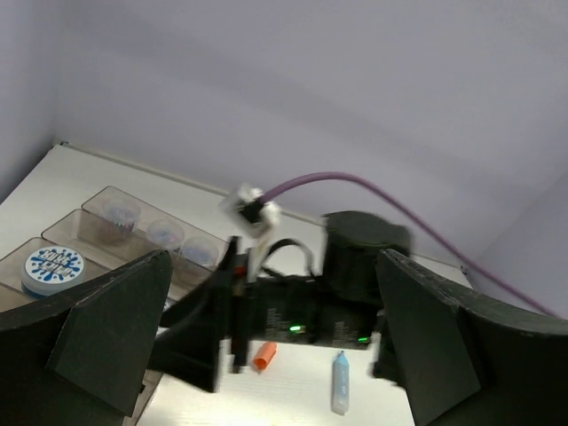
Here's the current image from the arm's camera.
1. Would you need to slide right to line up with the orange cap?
nope
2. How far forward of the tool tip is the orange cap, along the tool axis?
around 8.8 cm
